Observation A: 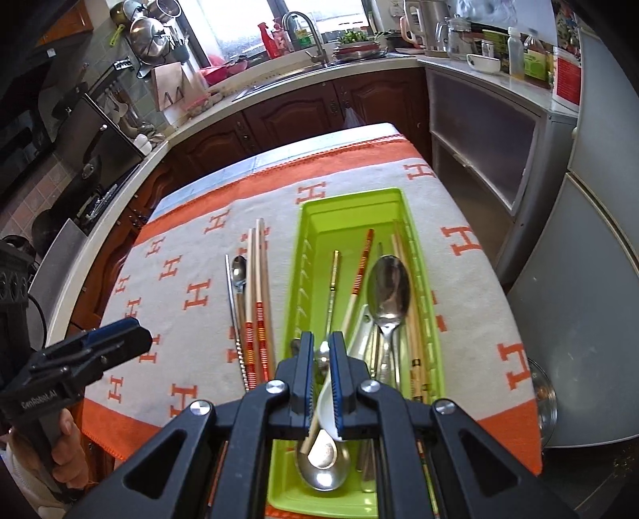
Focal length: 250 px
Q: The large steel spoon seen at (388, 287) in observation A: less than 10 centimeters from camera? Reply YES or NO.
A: NO.
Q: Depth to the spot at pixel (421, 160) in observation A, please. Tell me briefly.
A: Roughly 34.6 centimeters.
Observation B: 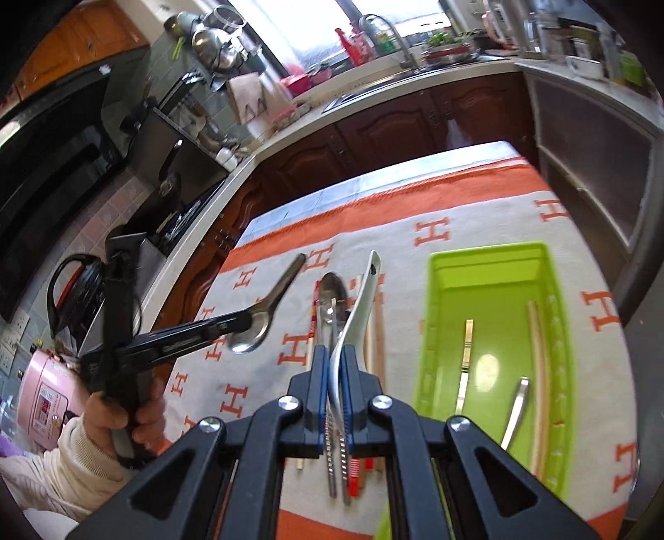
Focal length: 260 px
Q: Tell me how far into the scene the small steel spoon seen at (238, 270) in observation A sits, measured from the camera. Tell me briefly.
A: Roughly 29.5 centimeters from the viewpoint.
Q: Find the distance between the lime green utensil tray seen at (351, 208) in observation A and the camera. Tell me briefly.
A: Estimated at 27.4 centimeters.
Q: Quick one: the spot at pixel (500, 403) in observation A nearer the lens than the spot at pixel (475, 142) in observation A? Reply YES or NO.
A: YES.
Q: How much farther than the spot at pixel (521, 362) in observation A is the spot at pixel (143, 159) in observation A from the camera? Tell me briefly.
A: Looks like 58.2 centimeters.
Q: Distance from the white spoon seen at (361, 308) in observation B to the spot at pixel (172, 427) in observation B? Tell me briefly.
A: Close to 40.1 centimeters.
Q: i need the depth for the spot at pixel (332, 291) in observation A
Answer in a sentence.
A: The camera is 24.4 centimeters from the spot at pixel (332, 291) in observation A.
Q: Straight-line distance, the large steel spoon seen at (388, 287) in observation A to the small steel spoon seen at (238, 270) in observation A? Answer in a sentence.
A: I'd say 18.6 centimeters.
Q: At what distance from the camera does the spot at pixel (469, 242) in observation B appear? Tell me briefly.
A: About 26.4 centimeters from the camera.
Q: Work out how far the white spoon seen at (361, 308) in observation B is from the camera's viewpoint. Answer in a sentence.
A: The white spoon seen at (361, 308) in observation B sits about 14.7 centimeters away.
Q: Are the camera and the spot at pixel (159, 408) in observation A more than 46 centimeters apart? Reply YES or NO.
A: NO.
